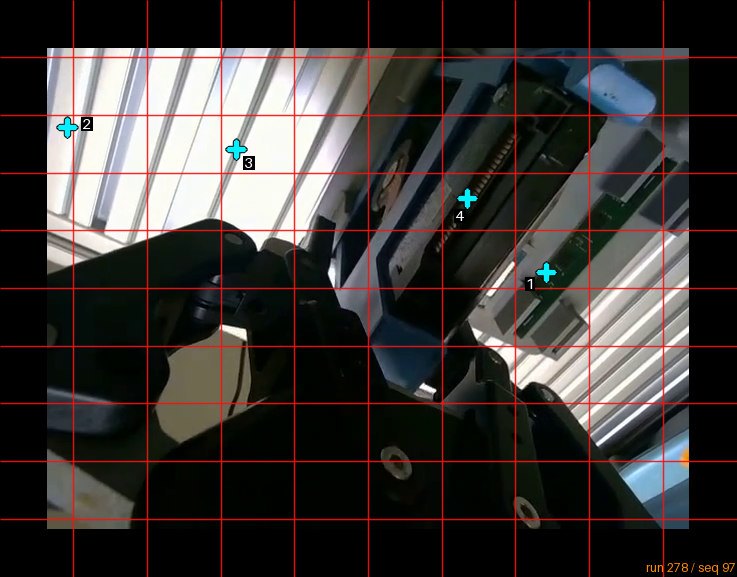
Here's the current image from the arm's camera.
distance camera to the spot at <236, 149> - 235 mm
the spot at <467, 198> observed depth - 95 mm
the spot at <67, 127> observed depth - 228 mm
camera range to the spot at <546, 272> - 263 mm
